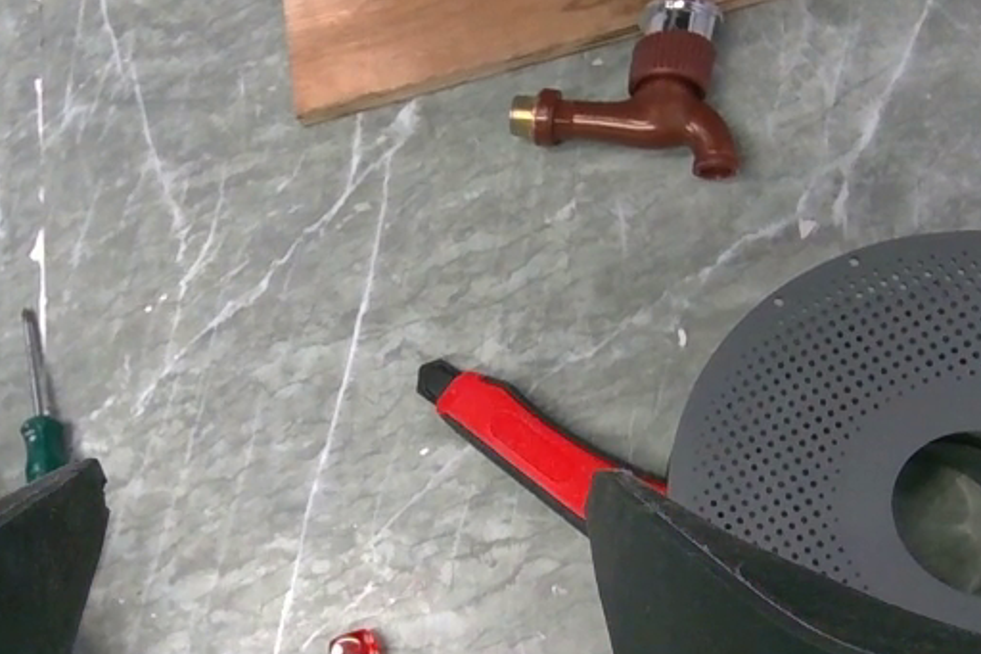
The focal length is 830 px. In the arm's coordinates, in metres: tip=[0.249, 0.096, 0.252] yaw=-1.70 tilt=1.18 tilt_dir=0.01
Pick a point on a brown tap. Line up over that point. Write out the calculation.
Brown tap: pixel (665, 116)
Going straight down, the gripper lands at: (533, 570)
Offset right in the picture ≈ 0.075 m
Offset up in the picture ≈ 0.202 m
Picture right, in the arm's axes = (cos(yaw), sin(yaw)) = (cos(-1.70), sin(-1.70)) = (-0.129, -0.992)
Picture up, in the arm's axes = (-sin(yaw), cos(yaw)) = (0.992, -0.129)
Move = offset right * picture right + offset up * picture up = 0.075 * (-0.129, -0.992) + 0.202 * (0.992, -0.129) = (0.191, -0.100) m
New position = tip + move = (0.249, 0.096) + (0.191, -0.100) = (0.440, -0.004) m
Length of the move = sqrt(0.191^2 + (-0.100)^2) = 0.216 m
Already lined up (within 0.02 m)? 0.216 >= 0.02, so no
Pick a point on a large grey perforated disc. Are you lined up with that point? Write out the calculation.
Large grey perforated disc: pixel (953, 334)
Going straight down, the gripper lands at: (533, 570)
Offset right in the picture ≈ 0.158 m
Offset up in the picture ≈ 0.073 m
Picture right, in the arm's axes = (cos(yaw), sin(yaw)) = (cos(-1.70), sin(-1.70)) = (-0.129, -0.992)
Picture up, in the arm's axes = (-sin(yaw), cos(yaw)) = (0.992, -0.129)
Move = offset right * picture right + offset up * picture up = 0.158 * (-0.129, -0.992) + 0.073 * (0.992, -0.129) = (0.052, -0.166) m
New position = tip + move = (0.249, 0.096) + (0.052, -0.166) = (0.301, -0.070) m
Length of the move = sqrt(0.052^2 + (-0.166)^2) = 0.174 m
Lined up (within 0.02 m)? 0.174 >= 0.02, so no
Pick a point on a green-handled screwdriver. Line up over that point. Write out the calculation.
Green-handled screwdriver: pixel (39, 430)
Going straight down, the gripper lands at: (533, 570)
Offset right in the picture ≈ -0.256 m
Offset up in the picture ≈ 0.076 m
Picture right, in the arm's axes = (cos(yaw), sin(yaw)) = (cos(-1.70), sin(-1.70)) = (-0.129, -0.992)
Picture up, in the arm's axes = (-sin(yaw), cos(yaw)) = (0.992, -0.129)
Move = offset right * picture right + offset up * picture up = -0.256 * (-0.129, -0.992) + 0.076 * (0.992, -0.129) = (0.108, 0.244) m
New position = tip + move = (0.249, 0.096) + (0.108, 0.244) = (0.357, 0.340) m
Length of the move = sqrt(0.108^2 + 0.244^2) = 0.267 m
Already lined up (within 0.02 m)? 0.267 >= 0.02, so no
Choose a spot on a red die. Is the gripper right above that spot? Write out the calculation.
Red die: pixel (355, 647)
Going straight down, the gripper lands at: (533, 570)
Offset right in the picture ≈ -0.077 m
Offset up in the picture ≈ -0.033 m
Picture right, in the arm's axes = (cos(yaw), sin(yaw)) = (cos(-1.70), sin(-1.70)) = (-0.129, -0.992)
Picture up, in the arm's axes = (-sin(yaw), cos(yaw)) = (0.992, -0.129)
Move = offset right * picture right + offset up * picture up = -0.077 * (-0.129, -0.992) + (-0.033) * (0.992, -0.129) = (-0.023, 0.081) m
New position = tip + move = (0.249, 0.096) + (-0.023, 0.081) = (0.226, 0.177) m
Length of the move = sqrt((-0.023)^2 + 0.081^2) = 0.084 m
Lined up (within 0.02 m)? 0.084 >= 0.02, so no
